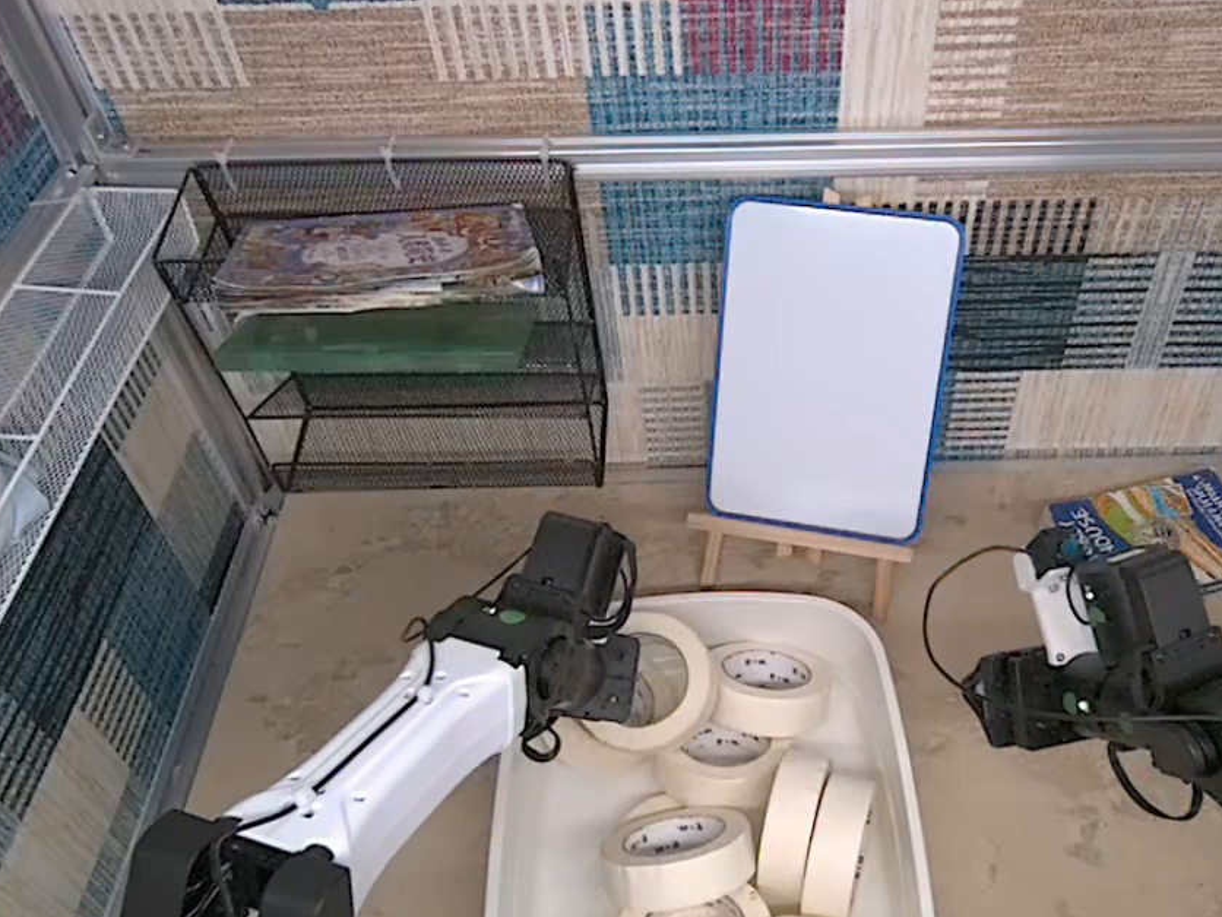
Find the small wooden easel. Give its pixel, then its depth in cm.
(885, 555), 105.8 cm
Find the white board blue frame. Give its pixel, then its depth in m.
(833, 347), 1.013 m
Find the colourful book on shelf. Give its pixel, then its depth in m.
(414, 250), 0.878 m
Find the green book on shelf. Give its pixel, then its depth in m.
(259, 340), 1.047 m
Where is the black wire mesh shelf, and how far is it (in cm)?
(434, 325), 106.0 cm
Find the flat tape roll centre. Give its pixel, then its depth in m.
(696, 853), 0.820 m
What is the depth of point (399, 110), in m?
0.945
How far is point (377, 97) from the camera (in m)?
0.937
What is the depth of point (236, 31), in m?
0.889
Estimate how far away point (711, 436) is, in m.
1.070
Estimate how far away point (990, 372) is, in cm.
119.3
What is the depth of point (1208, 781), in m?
0.604
